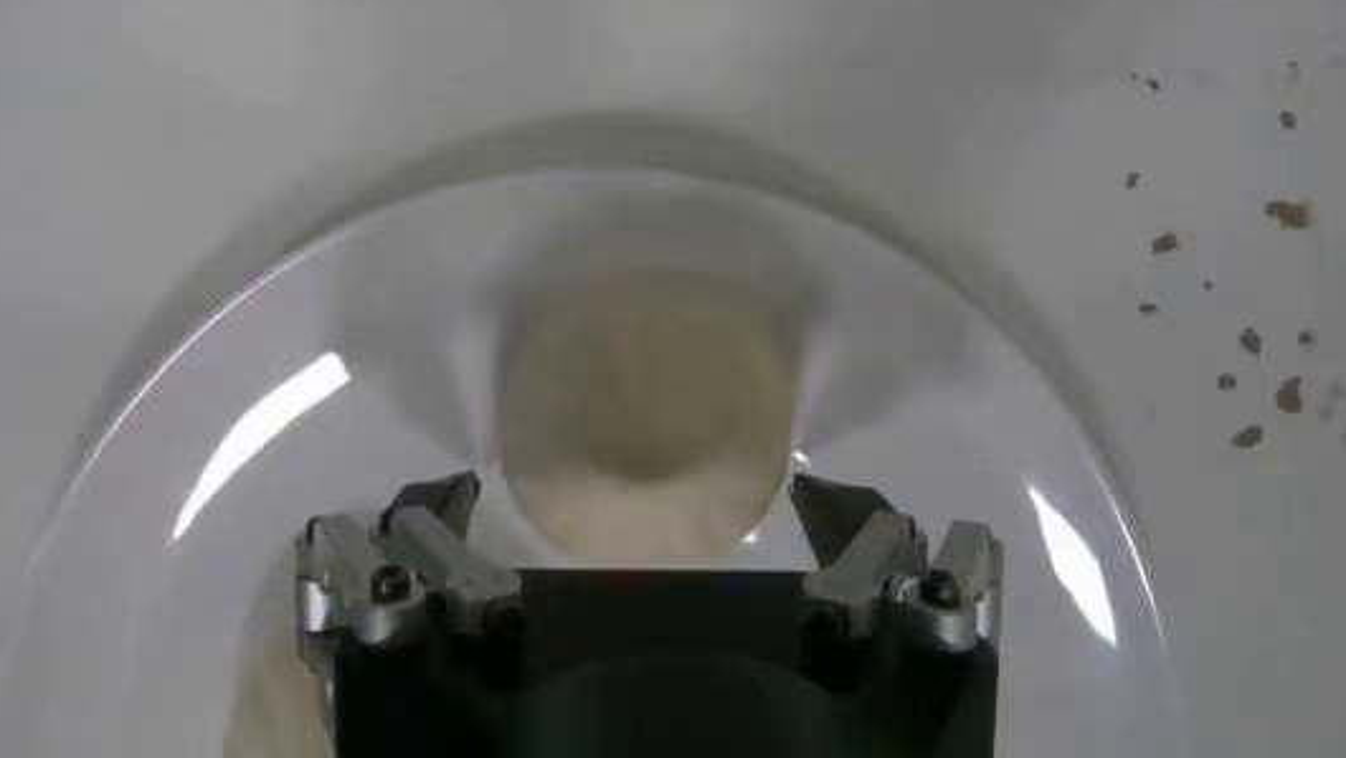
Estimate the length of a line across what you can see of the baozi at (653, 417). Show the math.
Physical span ≈ 8.4 cm
Edges: (498, 417), (792, 417)
Apparent span = 792 - 498 = 294 px
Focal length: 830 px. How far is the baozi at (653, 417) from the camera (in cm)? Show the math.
Distance = focal length × physical span / apparent span = 830 × 8.4 / 294 = 23.7 cm
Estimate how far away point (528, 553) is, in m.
0.263
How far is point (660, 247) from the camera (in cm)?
23.6
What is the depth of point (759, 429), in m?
0.235
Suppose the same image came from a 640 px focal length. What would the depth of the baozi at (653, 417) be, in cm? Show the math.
Distance = focal length × physical span / apparent span = 640 × 8.4 / 294 = 18.3 cm
